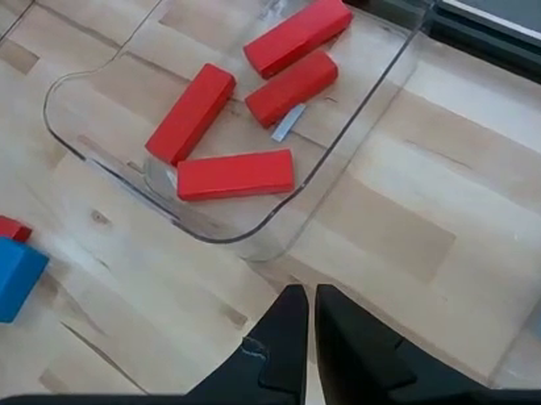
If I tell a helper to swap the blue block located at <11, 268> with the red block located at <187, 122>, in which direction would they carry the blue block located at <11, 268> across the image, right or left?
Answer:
right
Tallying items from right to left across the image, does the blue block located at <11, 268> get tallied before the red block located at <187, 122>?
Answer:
no
